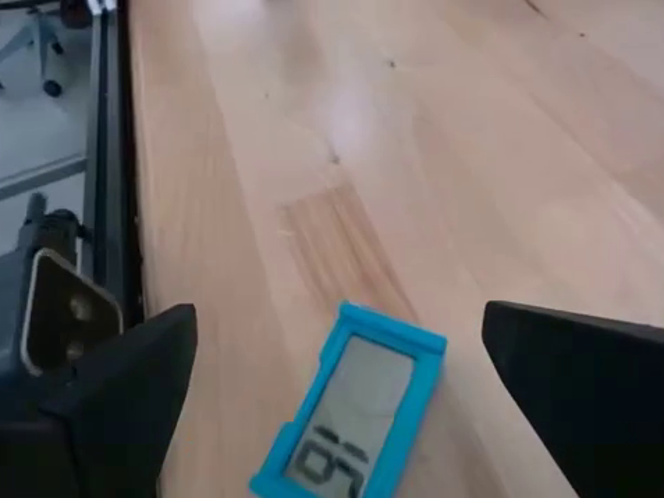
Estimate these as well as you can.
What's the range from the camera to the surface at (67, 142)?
162.2 cm
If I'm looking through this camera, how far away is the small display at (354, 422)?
13.0 cm
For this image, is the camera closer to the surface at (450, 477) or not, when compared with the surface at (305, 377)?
Yes
